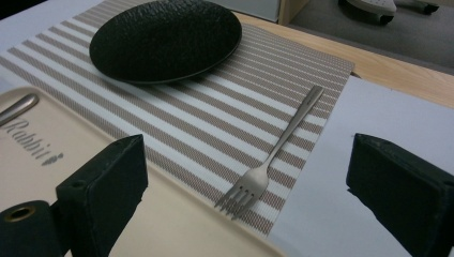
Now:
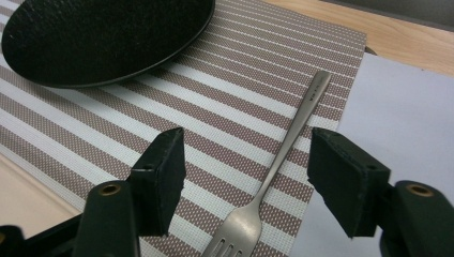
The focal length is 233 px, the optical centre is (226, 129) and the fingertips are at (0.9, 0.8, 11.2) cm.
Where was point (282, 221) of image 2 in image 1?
[282, 179]
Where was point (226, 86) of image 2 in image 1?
[246, 91]
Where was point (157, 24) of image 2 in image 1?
[198, 46]
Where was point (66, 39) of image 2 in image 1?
[131, 52]
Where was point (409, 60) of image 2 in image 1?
[386, 84]
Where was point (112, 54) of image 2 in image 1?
[165, 64]
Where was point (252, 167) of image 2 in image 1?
[262, 144]
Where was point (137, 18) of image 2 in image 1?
[183, 41]
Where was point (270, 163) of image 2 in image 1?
[275, 142]
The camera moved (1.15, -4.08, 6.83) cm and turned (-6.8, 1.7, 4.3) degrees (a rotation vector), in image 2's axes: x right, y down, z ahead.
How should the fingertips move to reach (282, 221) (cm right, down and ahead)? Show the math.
Same point in image 1: (282, 179)
Lens distortion: small
Without the rotation = (282, 179) rotated by (6.8, -1.7, -4.3) degrees = (276, 146)
Shift in y = 146 - 221 = -75 px
Pixels from centre = 146 - 129 = 17 px
Depth = (focal length * move down - pixels from centre * move ahead) / shift = (233 * (-4.08) - 17 * 6.83) / (-75) = (-950.64 - 116.11) / (-75) = -1066.75 / (-75) = 14.2 cm
Right of the camera = (x - centre x) * depth / focal length = (282 - 226) * 14.2 / 233 = 3.4 cm
Down from the camera = (y - centre y) * depth / focal length = (221 - 129) * 14.2 / 233 = 5.6 cm
Offset = (right, down, depth) - fingertips = (3.4, 5.6, 14.2) - (0.9, 0.8, 11.2) = (2.5, 4.8, 3.0) cm
Would the fingertips close on that exact spot? no
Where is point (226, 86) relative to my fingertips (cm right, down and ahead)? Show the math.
Same point in image 1: (246, 91)
Lens distortion: small
Without the rotation = (246, 91) rotated by (6.8, -1.7, -4.3) degrees = (235, 61)
Shift in y = 61 - 86 = -25 px
Pixels from centre = 61 - 129 = -68 px
Depth = (focal length * move down - pixels from centre * move ahead) / shift = (233 * (-4.08) - (-68) * 6.83) / (-25) = (-950.64 - (-464.44)) / (-25) = -486.2 / (-25) = 19.4 cm
Right of the camera = (x - centre x) * depth / focal length = (226 - 226) * 19.4 / 233 = 0.0 cm
Down from the camera = (y - centre y) * depth / focal length = (86 - 129) * 19.4 / 233 = -3.6 cm
Offset = (right, down, depth) - fingertips = (0.0, -3.6, 19.4) - (0.9, 0.8, 11.2) = (-0.9, -4.4, 8.2) cm
Would the fingertips close on that exact spot? no
